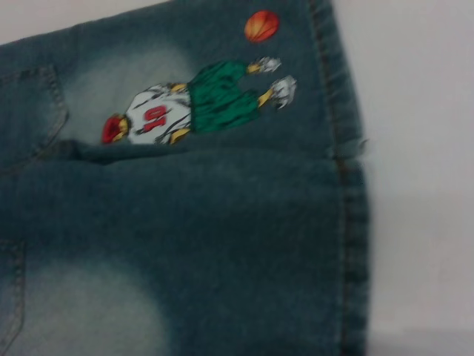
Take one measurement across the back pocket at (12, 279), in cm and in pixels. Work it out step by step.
Physical span ≈ 7.1 cm
Edge pixels: (12, 242), (12, 341)
Span in pixels = 341 - 242 = 99 px
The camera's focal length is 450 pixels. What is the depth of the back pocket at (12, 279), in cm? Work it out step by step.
Depth = focal length * physical span / span in pixels = 450 * 7.1 / 99 = 32.3 cm
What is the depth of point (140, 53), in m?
0.362
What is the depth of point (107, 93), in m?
0.362
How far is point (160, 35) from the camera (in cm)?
36.1
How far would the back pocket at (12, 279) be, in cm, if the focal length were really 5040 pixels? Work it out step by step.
Depth = focal length * physical span / span in pixels = 5040 * 7.1 / 99 = 361.5 cm
